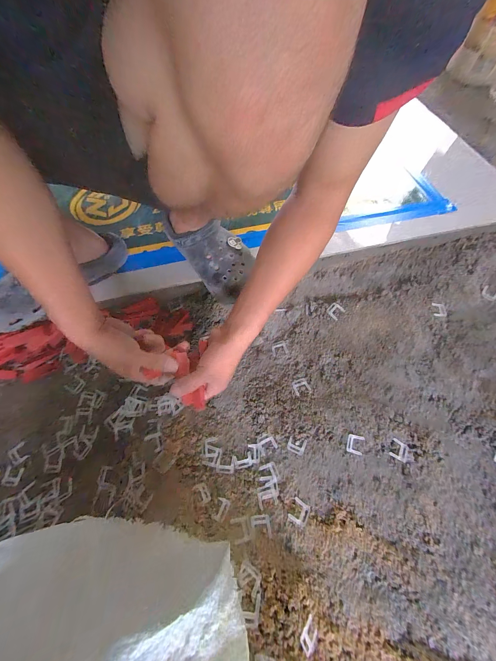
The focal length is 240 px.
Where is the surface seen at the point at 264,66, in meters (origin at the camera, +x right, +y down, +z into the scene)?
(0.007, -0.114, 0.105)

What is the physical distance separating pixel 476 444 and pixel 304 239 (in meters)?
0.485

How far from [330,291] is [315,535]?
45.6cm

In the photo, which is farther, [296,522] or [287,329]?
[287,329]

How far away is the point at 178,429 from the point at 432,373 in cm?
51.4

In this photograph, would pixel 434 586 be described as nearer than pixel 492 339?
Yes

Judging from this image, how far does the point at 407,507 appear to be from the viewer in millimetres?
395

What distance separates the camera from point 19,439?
45.1cm

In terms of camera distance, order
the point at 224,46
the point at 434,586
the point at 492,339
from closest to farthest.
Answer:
the point at 224,46, the point at 434,586, the point at 492,339

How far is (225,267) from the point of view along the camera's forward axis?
0.452m

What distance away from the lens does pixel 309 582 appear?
1.131 feet

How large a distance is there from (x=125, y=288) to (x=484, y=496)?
0.747 metres

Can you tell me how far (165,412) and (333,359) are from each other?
0.354m

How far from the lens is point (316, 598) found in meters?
0.336

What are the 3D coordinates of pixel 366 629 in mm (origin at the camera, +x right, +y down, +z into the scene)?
(163, 411, 333)

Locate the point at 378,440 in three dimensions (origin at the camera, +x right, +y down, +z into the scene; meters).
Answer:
(0.238, 0.202, 0.442)

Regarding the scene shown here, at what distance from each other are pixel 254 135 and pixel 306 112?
0.028m

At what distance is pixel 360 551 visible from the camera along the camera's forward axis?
37.1 centimetres

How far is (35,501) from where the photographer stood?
40.5 centimetres

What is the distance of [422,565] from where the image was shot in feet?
1.185

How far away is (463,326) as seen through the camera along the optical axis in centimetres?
53.0

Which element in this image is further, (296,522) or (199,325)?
(199,325)

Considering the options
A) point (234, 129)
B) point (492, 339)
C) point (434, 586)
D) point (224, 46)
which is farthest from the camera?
point (492, 339)
